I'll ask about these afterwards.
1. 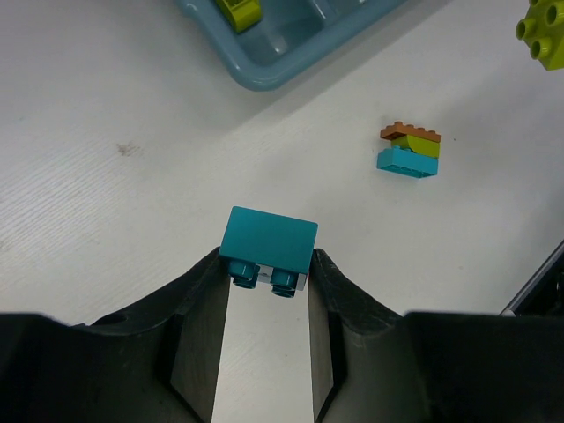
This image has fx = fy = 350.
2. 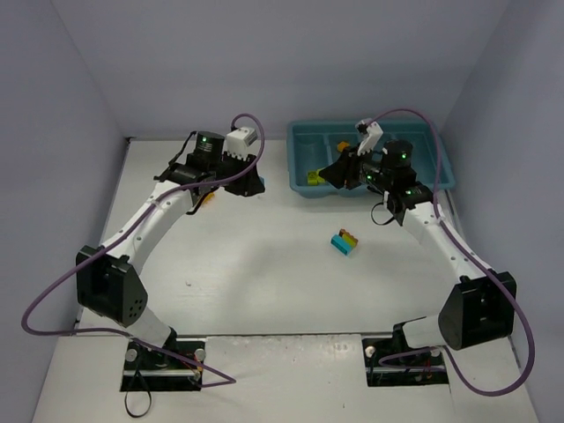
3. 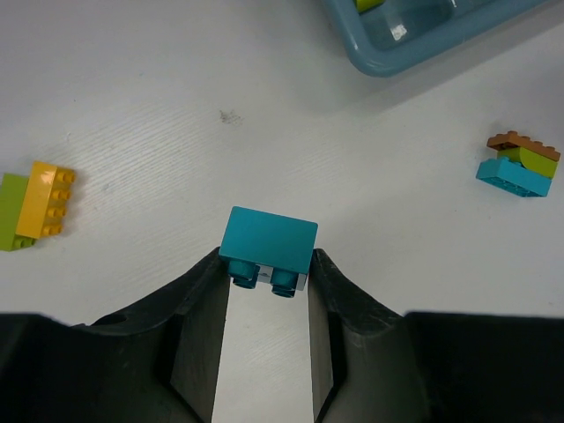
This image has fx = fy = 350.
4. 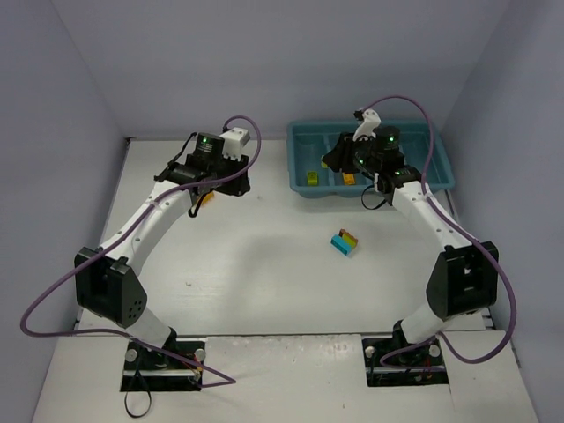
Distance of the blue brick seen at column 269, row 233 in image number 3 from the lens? 12.0 centimeters
